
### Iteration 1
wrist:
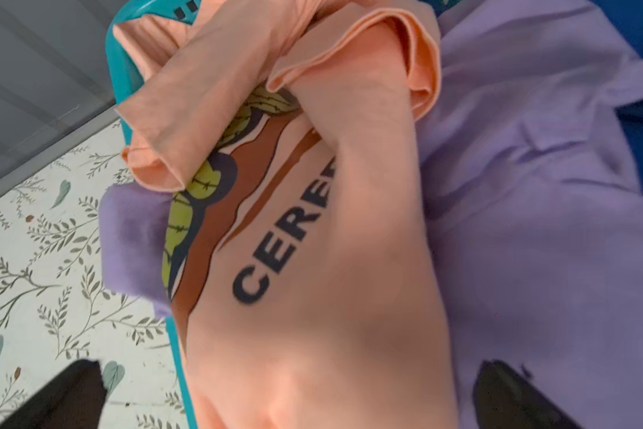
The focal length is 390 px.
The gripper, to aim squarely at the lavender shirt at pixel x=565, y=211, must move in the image up.
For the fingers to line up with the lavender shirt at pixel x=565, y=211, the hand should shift 3 in right.

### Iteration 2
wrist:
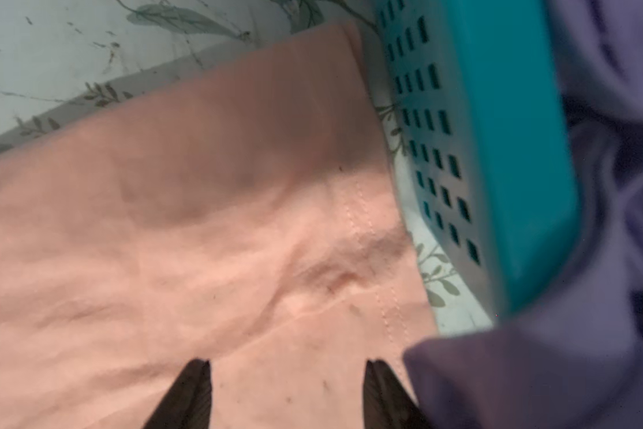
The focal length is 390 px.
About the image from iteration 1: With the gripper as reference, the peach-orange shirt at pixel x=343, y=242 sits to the right.
